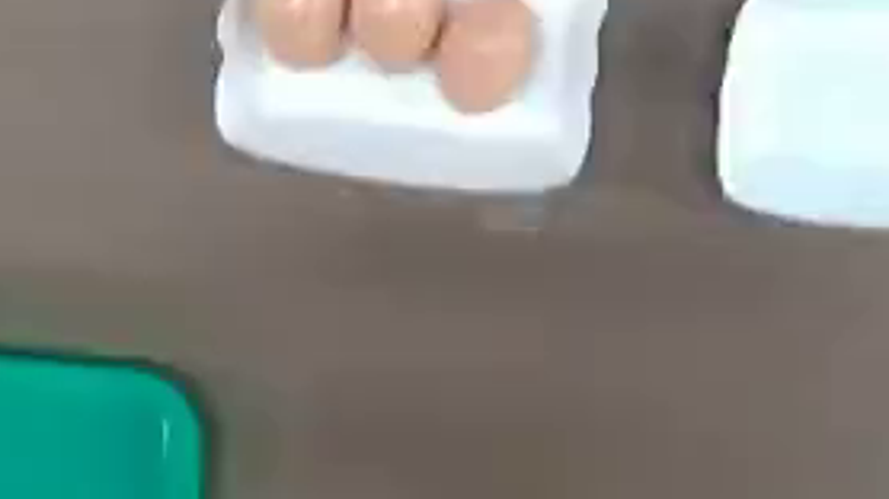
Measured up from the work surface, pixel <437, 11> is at 0.031 meters.
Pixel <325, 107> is 0.019 meters above the work surface.
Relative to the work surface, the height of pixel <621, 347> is 0.000 meters.
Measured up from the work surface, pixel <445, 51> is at 0.033 meters.
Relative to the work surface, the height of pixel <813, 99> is 0.015 meters.
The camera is 0.581 meters above the work surface.
